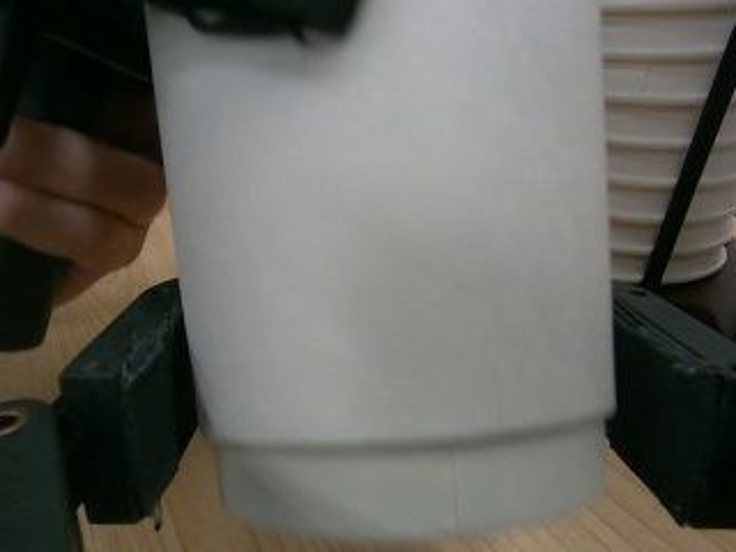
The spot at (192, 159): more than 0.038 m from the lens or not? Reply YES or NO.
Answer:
YES.
